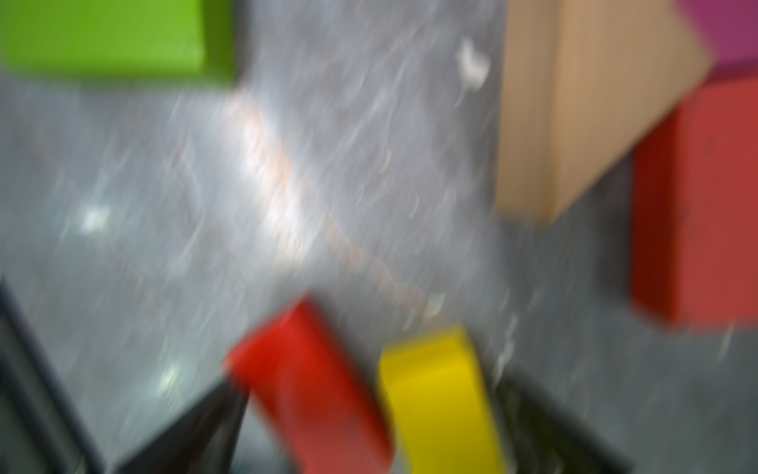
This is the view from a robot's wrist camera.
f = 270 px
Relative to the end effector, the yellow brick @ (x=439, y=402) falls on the right.
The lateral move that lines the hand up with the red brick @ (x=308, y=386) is 2.1 cm left.
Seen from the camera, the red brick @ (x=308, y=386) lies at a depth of 8.4 cm.
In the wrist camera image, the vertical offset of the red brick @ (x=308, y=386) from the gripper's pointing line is 1.1 cm up.
